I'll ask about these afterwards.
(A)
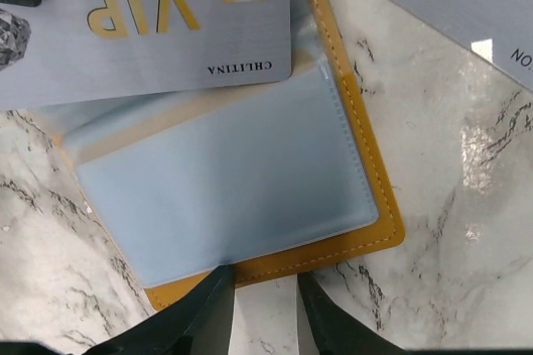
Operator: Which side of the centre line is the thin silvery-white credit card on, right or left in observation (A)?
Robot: left
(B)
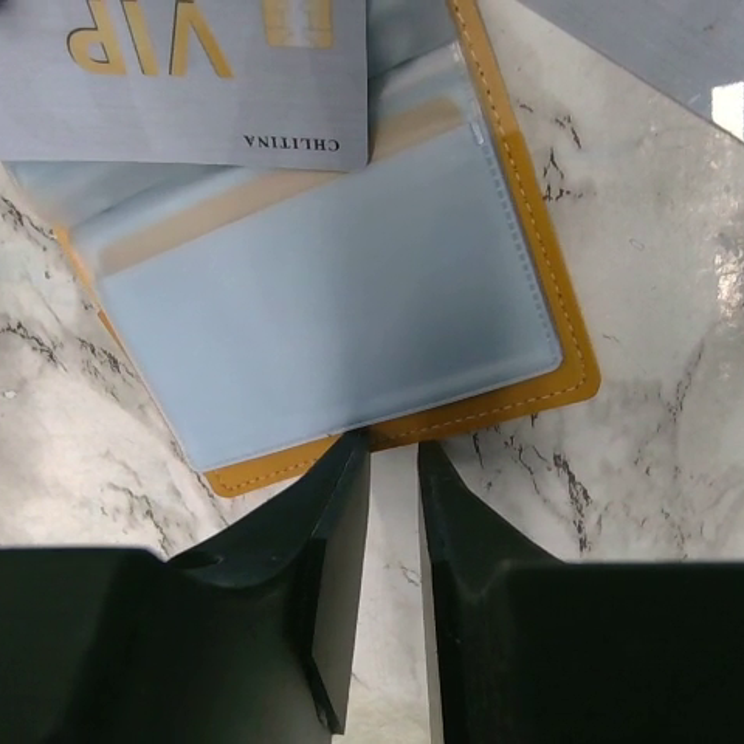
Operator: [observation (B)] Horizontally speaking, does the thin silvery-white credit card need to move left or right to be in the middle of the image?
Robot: right
